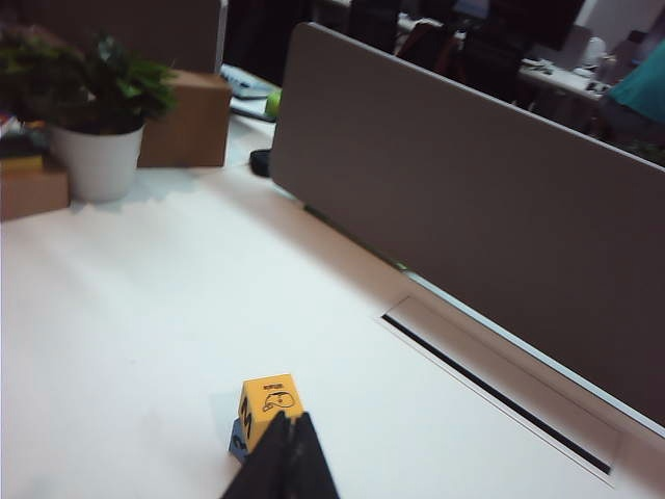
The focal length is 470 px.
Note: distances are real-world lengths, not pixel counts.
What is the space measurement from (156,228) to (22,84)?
0.28m

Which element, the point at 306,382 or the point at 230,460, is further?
the point at 306,382

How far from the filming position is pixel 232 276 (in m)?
0.76

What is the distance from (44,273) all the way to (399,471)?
1.798 ft

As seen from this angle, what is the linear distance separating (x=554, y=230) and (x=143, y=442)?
0.58 meters

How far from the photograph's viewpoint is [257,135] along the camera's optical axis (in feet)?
4.10

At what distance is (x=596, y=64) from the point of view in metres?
3.64

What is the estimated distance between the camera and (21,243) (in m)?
0.71

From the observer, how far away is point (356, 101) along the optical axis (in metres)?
0.80

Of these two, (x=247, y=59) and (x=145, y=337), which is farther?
(x=247, y=59)

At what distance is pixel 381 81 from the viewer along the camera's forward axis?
2.499 feet

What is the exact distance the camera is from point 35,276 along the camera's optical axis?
664 millimetres

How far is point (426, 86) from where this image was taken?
71.5cm

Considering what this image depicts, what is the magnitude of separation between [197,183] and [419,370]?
1.932 feet

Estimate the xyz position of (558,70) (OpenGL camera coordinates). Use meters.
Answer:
(1.594, 1.288, -3.441)

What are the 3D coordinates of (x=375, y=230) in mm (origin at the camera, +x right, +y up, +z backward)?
(68, 33, -868)

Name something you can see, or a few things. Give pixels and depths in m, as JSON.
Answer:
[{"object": "potted plant", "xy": [95, 115], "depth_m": 0.758}]

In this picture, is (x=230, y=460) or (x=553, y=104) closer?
(x=230, y=460)
